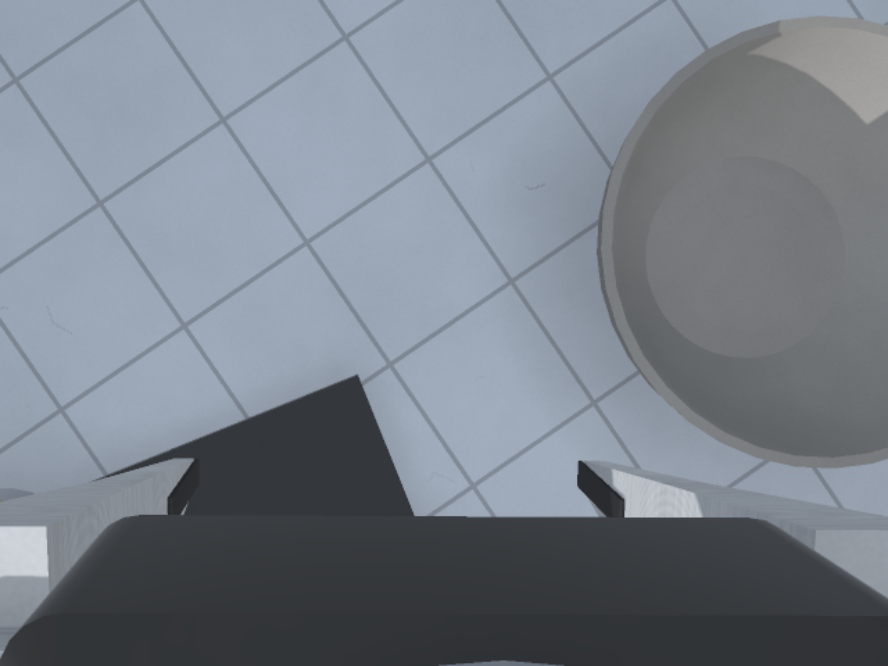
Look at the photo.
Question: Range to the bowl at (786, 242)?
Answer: 24.1 cm

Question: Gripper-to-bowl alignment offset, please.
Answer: right: 13.5 cm, up: 5.1 cm

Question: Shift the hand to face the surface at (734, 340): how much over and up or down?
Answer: right: 11.8 cm, up: 1.9 cm

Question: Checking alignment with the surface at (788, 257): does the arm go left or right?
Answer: right

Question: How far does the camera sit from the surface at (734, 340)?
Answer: 24.0 cm

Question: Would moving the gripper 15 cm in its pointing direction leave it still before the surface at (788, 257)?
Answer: no

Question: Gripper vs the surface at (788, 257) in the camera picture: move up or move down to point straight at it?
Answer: up

